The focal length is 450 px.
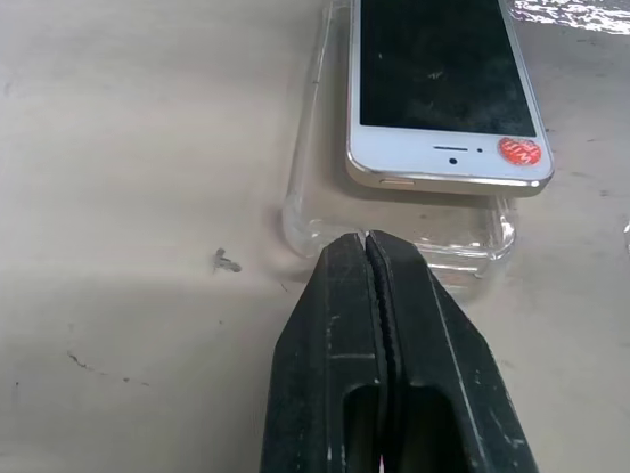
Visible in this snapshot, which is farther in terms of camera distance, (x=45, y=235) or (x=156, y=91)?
(x=156, y=91)

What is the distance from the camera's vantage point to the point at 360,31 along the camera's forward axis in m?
0.145

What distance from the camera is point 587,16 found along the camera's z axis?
0.186 meters

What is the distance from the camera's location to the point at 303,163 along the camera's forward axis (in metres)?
0.134

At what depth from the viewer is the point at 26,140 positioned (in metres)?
0.135

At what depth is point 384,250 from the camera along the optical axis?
87mm

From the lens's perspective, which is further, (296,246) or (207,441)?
(296,246)

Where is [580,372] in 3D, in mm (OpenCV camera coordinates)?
(62, 32, 104)

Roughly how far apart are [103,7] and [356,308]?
6.58 inches

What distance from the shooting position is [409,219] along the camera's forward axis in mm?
125

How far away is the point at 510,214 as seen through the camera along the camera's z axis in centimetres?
12.9

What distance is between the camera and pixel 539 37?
177 millimetres

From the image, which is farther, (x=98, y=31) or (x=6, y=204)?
(x=98, y=31)

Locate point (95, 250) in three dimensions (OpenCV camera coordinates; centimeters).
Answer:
(-5.6, 0.3, 11.6)

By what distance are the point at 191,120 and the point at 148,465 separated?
97 mm

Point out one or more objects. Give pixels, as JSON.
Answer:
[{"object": "clear plastic phone case", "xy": [313, 147]}]

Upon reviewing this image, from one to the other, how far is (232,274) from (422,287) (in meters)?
0.056

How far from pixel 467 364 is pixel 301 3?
0.163 m
